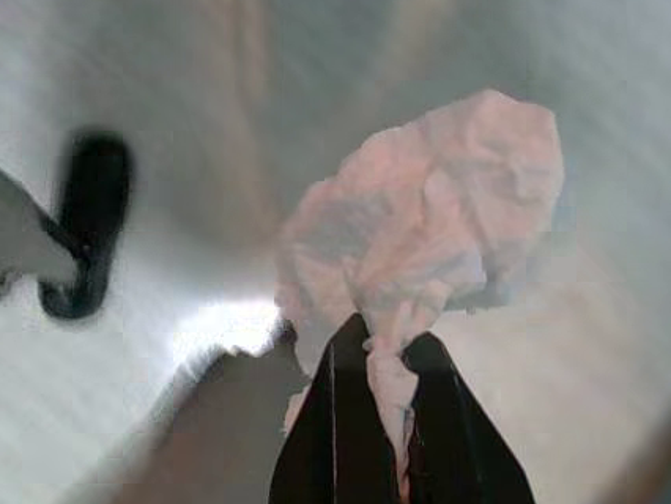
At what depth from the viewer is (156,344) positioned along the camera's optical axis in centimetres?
61.1

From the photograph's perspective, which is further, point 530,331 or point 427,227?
point 530,331

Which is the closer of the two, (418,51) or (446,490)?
(446,490)

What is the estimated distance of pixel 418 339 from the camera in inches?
3.49

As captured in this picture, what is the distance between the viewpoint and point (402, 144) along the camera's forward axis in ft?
0.374

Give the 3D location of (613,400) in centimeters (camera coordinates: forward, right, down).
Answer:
(63.6, 27.5, 14.8)

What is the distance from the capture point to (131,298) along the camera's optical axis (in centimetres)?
61.2

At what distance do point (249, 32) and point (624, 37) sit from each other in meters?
0.381

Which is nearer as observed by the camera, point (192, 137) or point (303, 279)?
point (303, 279)

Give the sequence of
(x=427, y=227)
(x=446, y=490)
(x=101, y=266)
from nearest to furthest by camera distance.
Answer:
1. (x=446, y=490)
2. (x=427, y=227)
3. (x=101, y=266)

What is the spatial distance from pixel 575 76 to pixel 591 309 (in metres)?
0.236

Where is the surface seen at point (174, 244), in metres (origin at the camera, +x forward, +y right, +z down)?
(0.623, -0.158, -0.007)

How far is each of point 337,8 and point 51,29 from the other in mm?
289

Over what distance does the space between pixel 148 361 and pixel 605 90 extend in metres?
0.527

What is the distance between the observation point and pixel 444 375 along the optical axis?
0.270 ft

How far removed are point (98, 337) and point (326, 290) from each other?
547mm

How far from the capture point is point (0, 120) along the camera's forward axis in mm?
631

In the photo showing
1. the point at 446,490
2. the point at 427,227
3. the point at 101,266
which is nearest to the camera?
the point at 446,490

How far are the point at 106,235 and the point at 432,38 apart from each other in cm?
37.8

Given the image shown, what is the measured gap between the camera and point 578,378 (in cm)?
63.7

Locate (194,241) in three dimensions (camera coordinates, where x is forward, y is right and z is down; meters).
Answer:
(0.625, -0.139, -0.010)

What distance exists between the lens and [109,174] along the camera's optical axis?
0.608 m

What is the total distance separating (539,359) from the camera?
2.091ft
